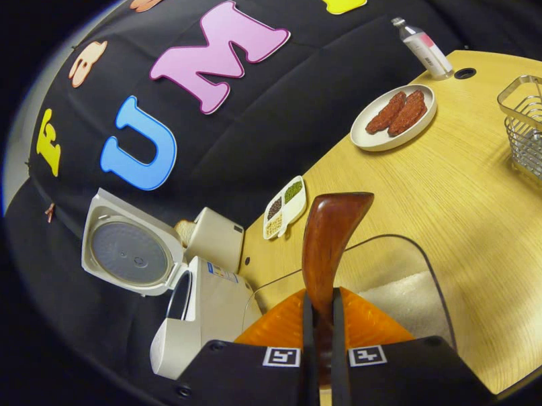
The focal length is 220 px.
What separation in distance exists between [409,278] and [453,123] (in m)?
0.280

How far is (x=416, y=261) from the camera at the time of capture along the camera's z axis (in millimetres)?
191

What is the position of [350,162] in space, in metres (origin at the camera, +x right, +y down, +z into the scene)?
(0.165, -0.099, 0.424)

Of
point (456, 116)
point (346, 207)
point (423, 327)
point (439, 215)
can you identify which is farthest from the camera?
point (456, 116)

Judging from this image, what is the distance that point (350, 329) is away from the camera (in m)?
0.077

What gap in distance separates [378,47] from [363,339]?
0.713 metres

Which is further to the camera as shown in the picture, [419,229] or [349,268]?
[349,268]

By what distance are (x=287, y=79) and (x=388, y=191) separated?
44.9 cm

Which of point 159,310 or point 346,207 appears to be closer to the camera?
point 346,207

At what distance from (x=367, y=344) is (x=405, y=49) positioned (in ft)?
2.486

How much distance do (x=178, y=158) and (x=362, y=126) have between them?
57.0 cm

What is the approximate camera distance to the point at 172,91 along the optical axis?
0.531 metres

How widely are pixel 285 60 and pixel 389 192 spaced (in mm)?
486

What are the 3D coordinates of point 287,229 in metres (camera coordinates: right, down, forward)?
(0.035, 0.069, 0.486)

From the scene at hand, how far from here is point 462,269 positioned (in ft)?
0.447

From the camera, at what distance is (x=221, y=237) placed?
62.0cm

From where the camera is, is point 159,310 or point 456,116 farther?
point 159,310

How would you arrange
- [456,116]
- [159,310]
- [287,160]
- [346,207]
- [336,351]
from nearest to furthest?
[336,351] → [346,207] → [456,116] → [287,160] → [159,310]

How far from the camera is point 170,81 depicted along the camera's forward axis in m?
0.510

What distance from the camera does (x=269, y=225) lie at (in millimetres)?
542

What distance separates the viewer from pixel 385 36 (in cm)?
38.1

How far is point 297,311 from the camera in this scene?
0.103 m

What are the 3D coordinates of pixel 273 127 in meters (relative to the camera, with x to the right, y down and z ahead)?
(0.000, -0.249, 0.596)
